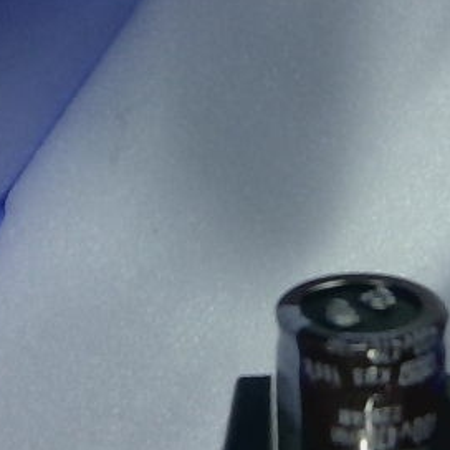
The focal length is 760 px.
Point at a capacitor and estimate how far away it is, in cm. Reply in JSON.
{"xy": [361, 336], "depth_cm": 13.0}
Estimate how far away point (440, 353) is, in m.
0.134
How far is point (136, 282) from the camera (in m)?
0.230
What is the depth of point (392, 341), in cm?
12.9
